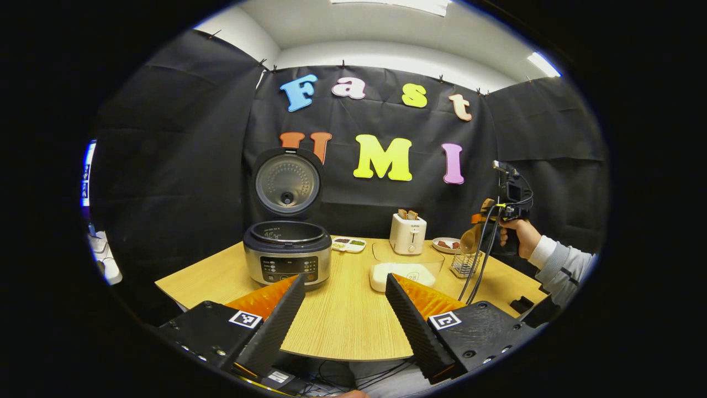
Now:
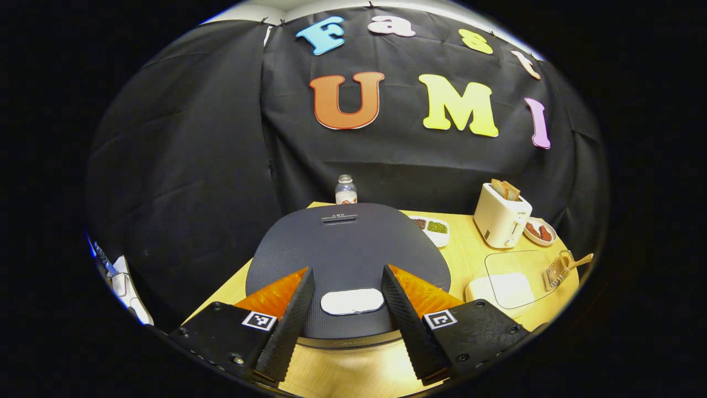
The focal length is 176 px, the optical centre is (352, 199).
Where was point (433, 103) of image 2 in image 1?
[362, 158]
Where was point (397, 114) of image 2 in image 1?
[337, 166]
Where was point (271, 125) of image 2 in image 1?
[247, 164]
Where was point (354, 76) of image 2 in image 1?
[311, 135]
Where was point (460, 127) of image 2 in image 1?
[381, 175]
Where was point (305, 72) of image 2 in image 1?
[278, 124]
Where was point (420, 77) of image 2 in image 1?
[356, 137]
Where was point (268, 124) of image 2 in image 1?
[244, 163]
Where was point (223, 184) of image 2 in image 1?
[205, 201]
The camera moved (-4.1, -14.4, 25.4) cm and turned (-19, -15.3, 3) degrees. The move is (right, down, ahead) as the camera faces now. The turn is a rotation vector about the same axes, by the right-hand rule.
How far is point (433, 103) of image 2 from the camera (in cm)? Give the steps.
Match in image 1: (362, 158)
Lens distortion: too large to triangulate
Depth ≈ 53.3 cm
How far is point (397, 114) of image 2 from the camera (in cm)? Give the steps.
Match in image 1: (337, 166)
Lens distortion: too large to triangulate
Depth ≈ 58.4 cm
